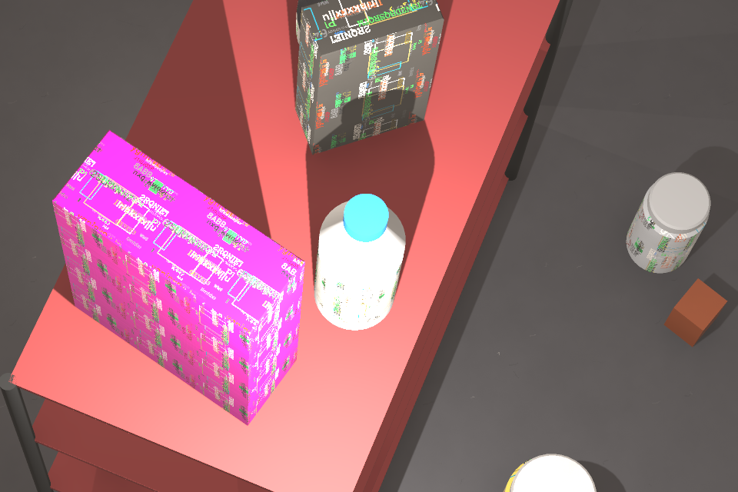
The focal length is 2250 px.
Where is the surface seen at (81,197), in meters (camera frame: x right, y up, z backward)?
(-0.183, 0.031, -1.436)

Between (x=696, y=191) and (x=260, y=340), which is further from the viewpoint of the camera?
(x=696, y=191)

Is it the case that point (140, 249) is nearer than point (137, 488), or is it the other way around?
point (140, 249)

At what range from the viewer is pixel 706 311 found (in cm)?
211.1

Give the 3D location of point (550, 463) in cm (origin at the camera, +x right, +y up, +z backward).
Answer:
(15.8, -19.0, -196.8)

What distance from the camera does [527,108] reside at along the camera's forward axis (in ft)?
6.681

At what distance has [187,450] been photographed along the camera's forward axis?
1.609 metres

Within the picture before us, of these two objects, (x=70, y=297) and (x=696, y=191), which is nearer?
(x=70, y=297)

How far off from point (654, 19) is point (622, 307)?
30.9 centimetres

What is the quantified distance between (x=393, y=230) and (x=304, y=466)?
7.66 inches

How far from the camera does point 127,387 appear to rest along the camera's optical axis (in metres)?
1.622

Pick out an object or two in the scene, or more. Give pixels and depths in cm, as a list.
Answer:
- box (364,68): 156.8 cm
- jar (668,222): 206.3 cm

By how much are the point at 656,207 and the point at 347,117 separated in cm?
51.2

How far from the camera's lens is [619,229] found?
219.0cm

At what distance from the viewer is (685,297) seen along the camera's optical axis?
2115 mm

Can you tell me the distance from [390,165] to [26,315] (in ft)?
1.862

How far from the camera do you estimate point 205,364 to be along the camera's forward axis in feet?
5.065

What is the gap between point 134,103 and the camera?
220.7cm
